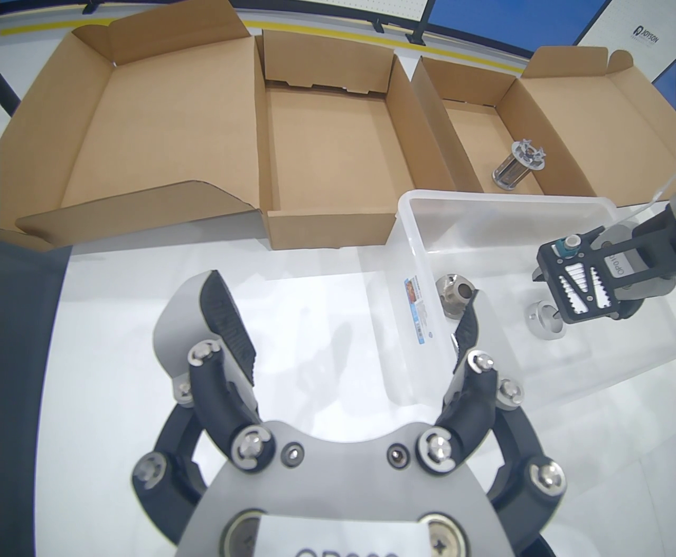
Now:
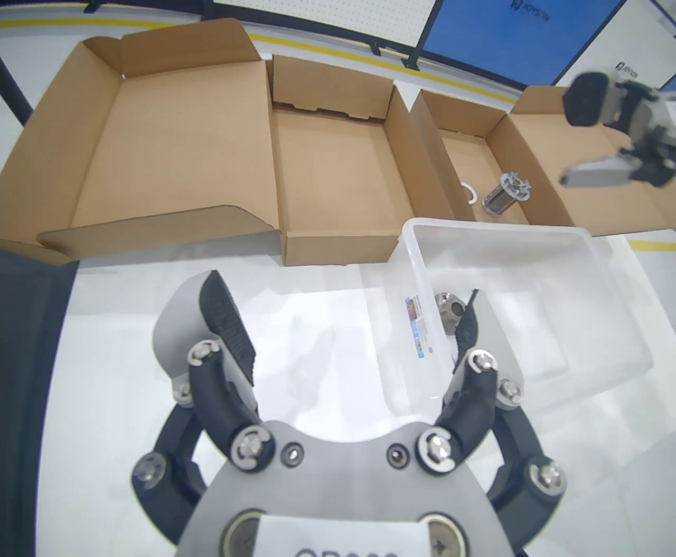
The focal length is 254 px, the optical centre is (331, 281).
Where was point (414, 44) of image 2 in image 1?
[418, 18]
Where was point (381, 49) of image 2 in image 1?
[384, 26]
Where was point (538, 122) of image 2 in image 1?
[552, 86]
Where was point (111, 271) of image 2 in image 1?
[99, 263]
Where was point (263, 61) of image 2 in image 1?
[252, 37]
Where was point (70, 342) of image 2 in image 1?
[61, 335]
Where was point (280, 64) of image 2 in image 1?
[270, 39]
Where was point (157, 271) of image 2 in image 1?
[145, 261]
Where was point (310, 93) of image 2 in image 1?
[301, 68]
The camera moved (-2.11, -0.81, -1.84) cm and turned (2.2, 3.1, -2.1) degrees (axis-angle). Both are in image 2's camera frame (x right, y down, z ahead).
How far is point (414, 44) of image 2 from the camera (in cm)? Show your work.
Same point in image 1: (418, 18)
Lens distortion: too large to triangulate
Depth ≈ 150.3 cm
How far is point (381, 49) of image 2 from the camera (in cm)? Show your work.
Same point in image 1: (384, 26)
Lens distortion: too large to triangulate
Depth ≈ 155.9 cm
